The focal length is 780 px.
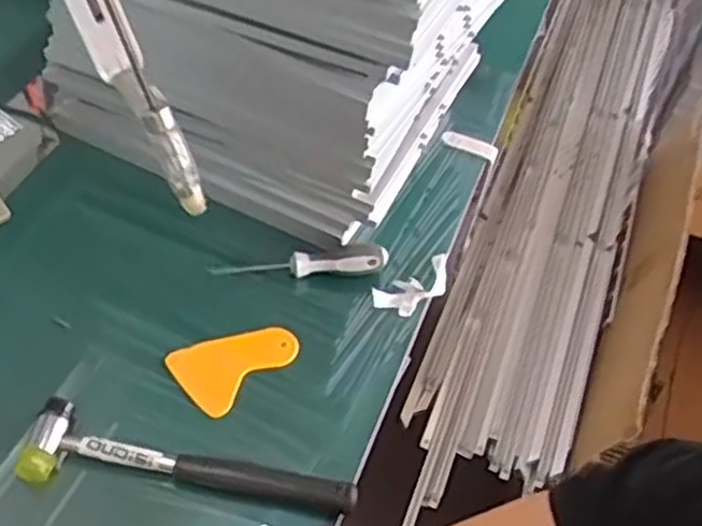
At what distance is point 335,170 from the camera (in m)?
0.658

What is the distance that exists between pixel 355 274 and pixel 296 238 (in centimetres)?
7.9

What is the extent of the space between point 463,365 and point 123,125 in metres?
0.457

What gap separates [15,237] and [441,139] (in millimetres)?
491

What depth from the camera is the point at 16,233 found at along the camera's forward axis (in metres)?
0.868

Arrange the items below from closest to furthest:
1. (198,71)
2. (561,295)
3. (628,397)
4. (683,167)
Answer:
1. (198,71)
2. (628,397)
3. (561,295)
4. (683,167)

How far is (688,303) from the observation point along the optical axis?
1030mm

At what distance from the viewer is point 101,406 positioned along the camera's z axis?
1.131 metres

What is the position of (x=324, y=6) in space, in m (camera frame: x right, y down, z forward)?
(-0.018, -0.172, 0.520)

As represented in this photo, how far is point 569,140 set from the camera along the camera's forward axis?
1.101 metres

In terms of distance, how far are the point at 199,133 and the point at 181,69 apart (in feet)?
0.202

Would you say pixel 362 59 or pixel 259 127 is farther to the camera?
pixel 259 127

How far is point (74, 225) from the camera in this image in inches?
33.89

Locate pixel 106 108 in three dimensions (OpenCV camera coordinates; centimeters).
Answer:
(-23.9, -15.1, 75.0)

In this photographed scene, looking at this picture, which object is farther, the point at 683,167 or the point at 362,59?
the point at 683,167

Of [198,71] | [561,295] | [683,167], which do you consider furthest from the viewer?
[683,167]

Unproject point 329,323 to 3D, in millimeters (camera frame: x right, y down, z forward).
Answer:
(-23, 64, 816)

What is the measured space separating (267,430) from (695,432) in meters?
0.585

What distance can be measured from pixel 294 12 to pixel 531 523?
368 millimetres

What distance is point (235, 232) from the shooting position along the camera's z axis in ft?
2.595

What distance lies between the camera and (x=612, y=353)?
91.9 centimetres

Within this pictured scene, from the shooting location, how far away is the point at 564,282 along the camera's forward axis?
0.973m

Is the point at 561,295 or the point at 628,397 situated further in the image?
the point at 561,295
